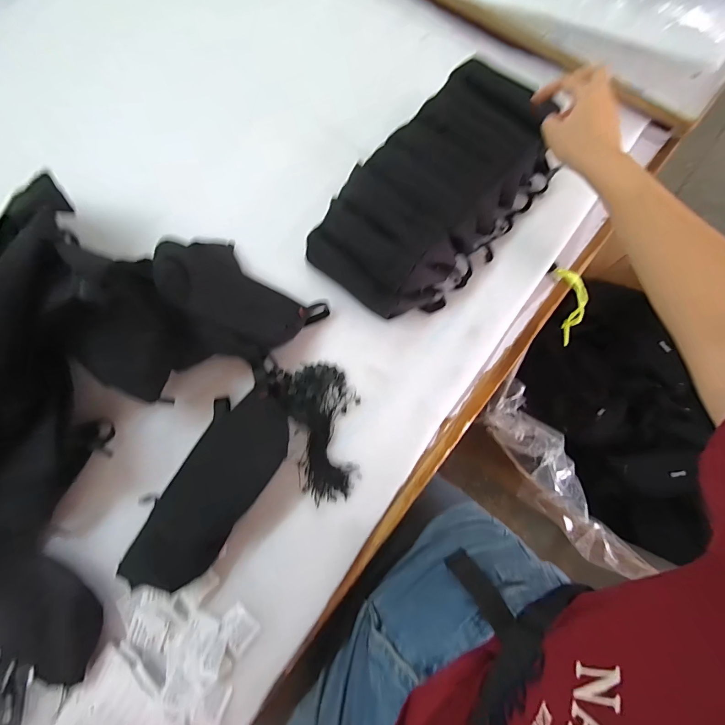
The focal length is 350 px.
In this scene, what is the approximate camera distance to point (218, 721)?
37.0 cm

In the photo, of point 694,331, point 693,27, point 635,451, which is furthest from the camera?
point 635,451

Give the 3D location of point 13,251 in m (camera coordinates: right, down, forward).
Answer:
(-0.363, -0.115, 0.362)

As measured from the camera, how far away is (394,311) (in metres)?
0.479

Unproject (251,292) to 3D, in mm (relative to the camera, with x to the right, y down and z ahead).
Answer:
(-146, -92, 456)

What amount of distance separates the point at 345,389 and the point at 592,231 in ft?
1.409

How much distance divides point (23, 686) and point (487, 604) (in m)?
0.501

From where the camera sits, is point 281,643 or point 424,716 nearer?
point 424,716

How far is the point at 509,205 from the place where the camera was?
1.614 ft

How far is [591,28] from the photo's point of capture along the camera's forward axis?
1.778 feet

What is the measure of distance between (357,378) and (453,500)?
25.6 centimetres

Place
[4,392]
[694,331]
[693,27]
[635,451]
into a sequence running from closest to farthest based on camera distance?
[694,331] < [4,392] < [693,27] < [635,451]

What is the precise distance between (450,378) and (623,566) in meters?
0.446

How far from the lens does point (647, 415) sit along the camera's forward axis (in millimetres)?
800

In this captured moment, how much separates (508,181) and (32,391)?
63.7 centimetres

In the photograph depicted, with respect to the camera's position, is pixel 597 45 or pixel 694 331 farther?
pixel 597 45

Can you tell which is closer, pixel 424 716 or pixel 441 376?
pixel 424 716

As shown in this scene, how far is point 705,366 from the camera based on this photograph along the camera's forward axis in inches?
11.36

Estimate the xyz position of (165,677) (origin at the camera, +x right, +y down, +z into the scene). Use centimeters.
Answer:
(-21.7, 34.8, 38.4)

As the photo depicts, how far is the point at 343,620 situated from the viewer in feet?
1.475

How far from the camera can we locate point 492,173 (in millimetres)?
456

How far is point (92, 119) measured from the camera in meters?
0.707

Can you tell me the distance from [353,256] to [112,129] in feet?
2.106
